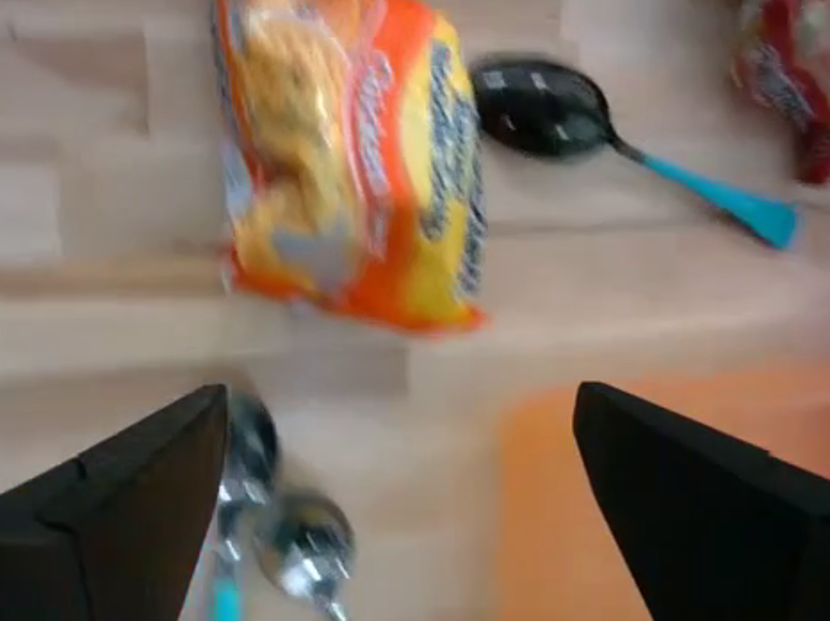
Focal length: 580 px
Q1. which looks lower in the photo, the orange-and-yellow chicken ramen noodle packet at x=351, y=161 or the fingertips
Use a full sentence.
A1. In the photo, the fingertips appear lower than the orange-and-yellow chicken ramen noodle packet at x=351, y=161.

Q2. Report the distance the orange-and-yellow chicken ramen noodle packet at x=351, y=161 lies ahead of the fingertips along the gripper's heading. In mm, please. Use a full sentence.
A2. The gripper's remaining advance to be level with the orange-and-yellow chicken ramen noodle packet at x=351, y=161 is 89 millimeters.

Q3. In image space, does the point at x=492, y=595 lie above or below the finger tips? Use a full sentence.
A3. The point at x=492, y=595 appears below the finger tips in the frame.

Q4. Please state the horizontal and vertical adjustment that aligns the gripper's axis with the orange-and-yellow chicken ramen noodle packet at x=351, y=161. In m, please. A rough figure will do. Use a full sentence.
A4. Aligning the claw with the orange-and-yellow chicken ramen noodle packet at x=351, y=161 in the end effector's frame takes 0.01 meters left and 0.04 meters up.

